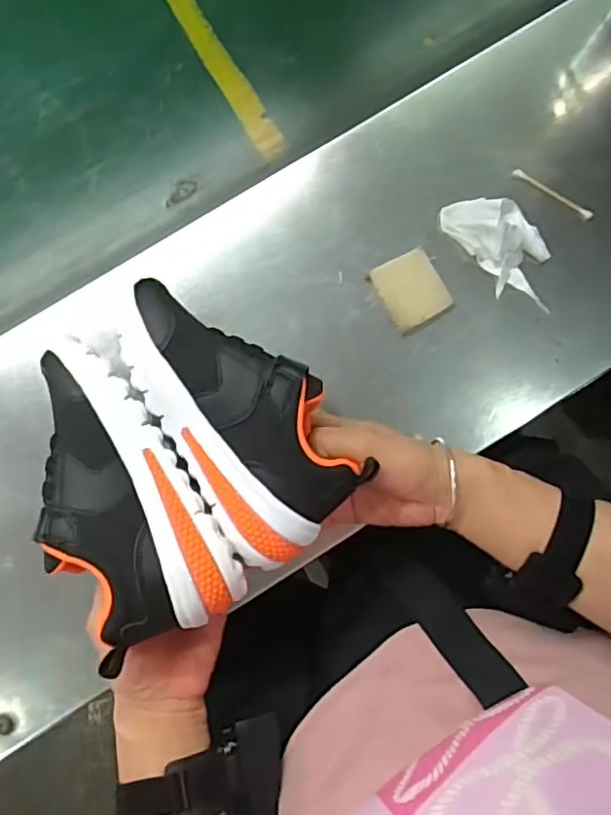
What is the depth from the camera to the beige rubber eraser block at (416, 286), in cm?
47.8
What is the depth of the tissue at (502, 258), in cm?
47.4
